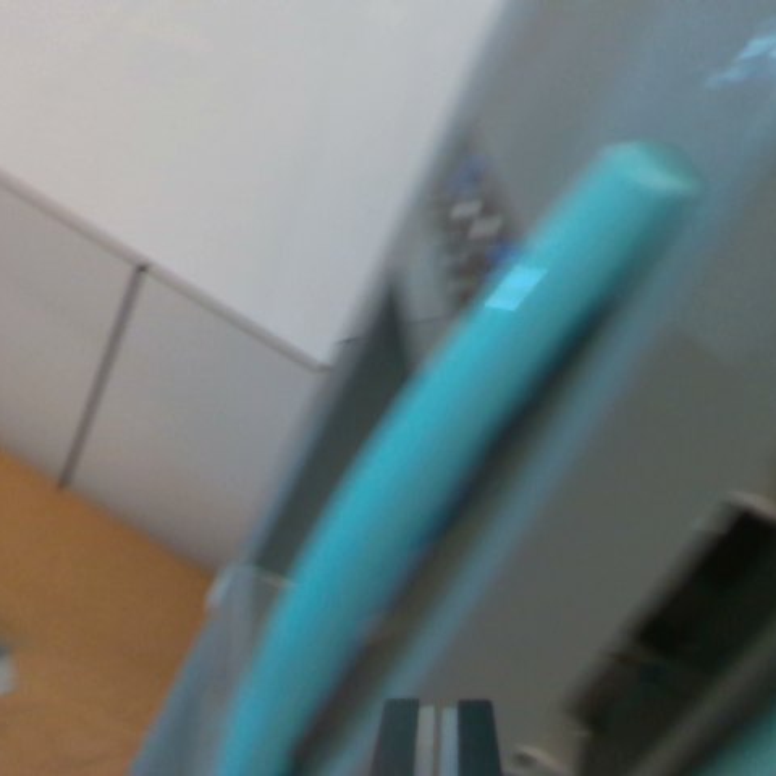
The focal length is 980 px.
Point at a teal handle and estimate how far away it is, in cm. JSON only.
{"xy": [450, 437], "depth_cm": 22.3}
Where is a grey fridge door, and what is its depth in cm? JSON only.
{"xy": [676, 421], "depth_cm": 21.0}
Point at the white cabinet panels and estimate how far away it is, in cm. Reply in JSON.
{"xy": [159, 372], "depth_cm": 66.9}
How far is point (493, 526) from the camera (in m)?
0.23
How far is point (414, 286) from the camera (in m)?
0.33
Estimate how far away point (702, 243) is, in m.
0.19
